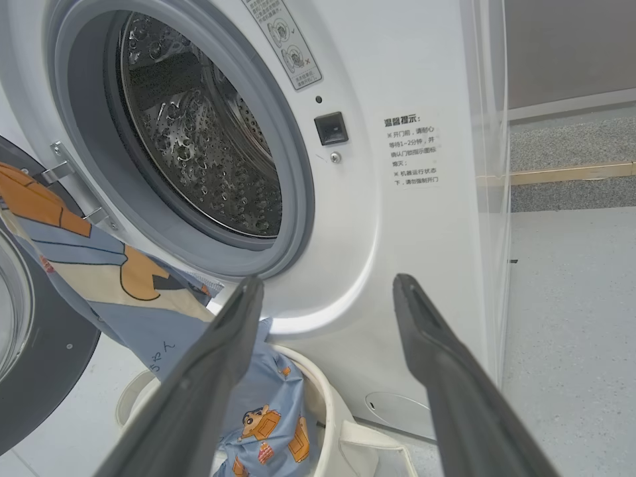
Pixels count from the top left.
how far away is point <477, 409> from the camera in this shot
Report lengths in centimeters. 6.1 centimeters
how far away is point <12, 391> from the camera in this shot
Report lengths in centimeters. 42.5 centimeters
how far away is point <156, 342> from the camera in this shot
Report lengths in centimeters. 30.8 centimeters
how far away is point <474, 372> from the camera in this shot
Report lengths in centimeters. 6.8 centimeters
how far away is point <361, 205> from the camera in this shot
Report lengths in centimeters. 27.6 centimeters
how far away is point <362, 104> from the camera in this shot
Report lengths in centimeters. 20.5 centimeters
